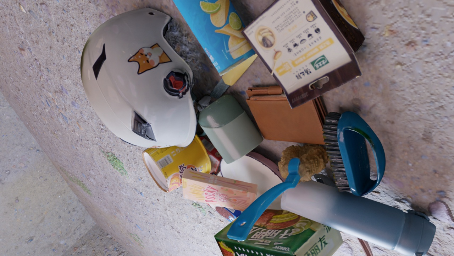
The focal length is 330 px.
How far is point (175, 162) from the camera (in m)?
0.693
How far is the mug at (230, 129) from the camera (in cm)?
60.6
